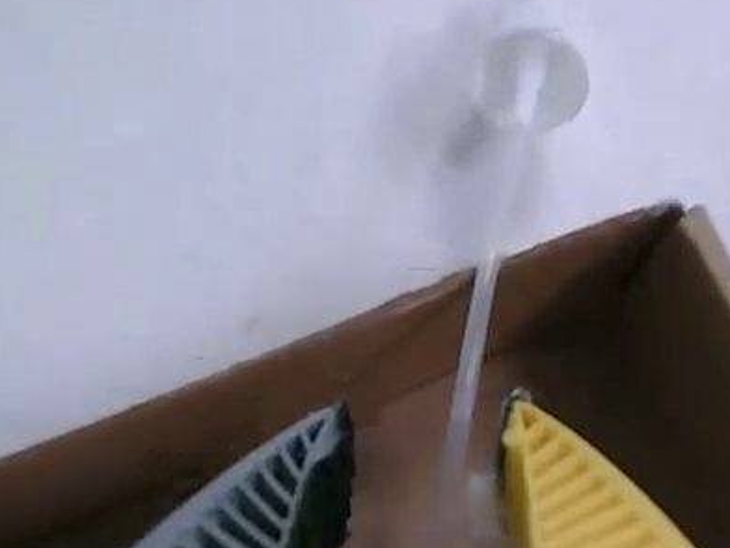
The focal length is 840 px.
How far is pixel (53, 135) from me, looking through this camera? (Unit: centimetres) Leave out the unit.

21.8

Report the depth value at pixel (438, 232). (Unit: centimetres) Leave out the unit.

20.0

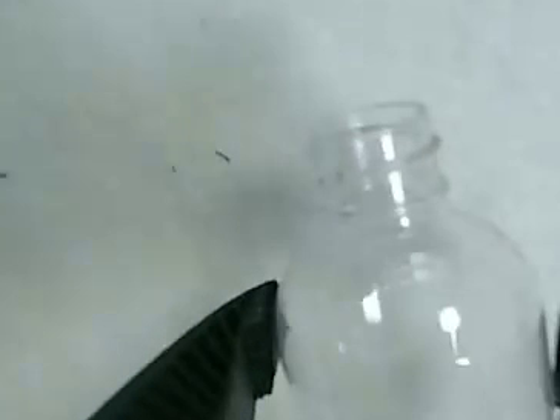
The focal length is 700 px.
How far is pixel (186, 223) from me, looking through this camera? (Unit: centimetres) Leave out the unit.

14.3

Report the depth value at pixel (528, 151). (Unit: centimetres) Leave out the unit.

14.4

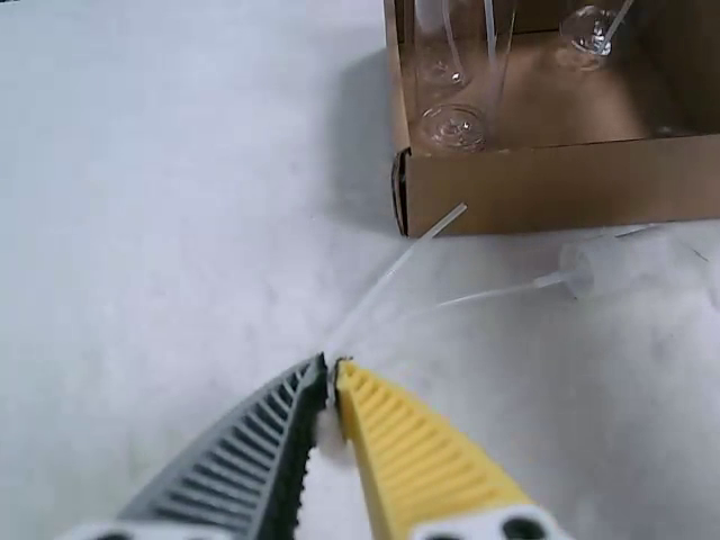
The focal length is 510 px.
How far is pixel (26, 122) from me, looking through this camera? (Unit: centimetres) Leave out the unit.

30.7

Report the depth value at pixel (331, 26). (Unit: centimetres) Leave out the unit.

33.8

